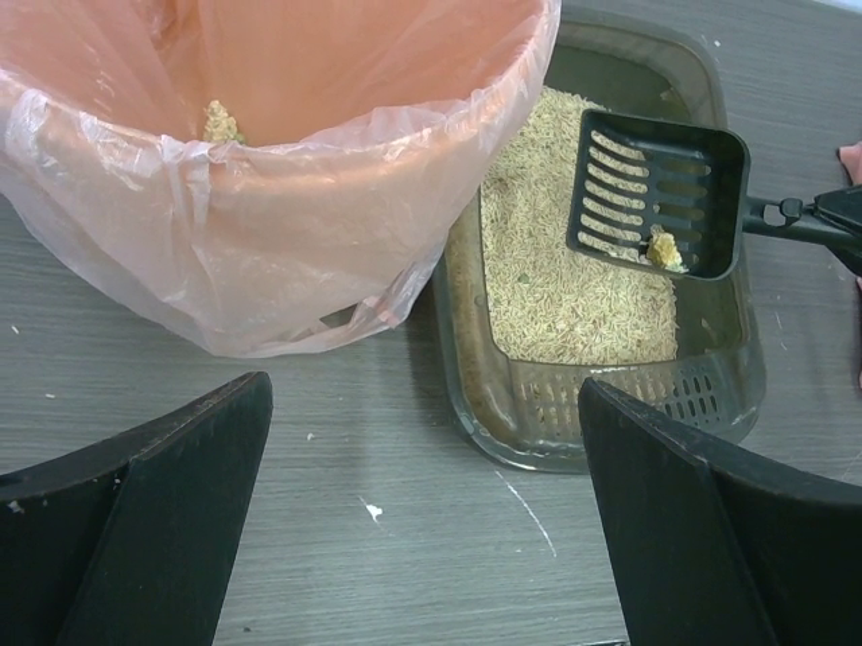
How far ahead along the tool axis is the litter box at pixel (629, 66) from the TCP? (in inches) around 15.0 in
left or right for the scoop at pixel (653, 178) right
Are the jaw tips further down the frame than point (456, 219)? yes
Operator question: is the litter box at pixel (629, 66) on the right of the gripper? yes
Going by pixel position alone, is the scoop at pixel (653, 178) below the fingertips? no
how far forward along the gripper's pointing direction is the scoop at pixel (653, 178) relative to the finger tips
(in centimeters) around 21.0 cm
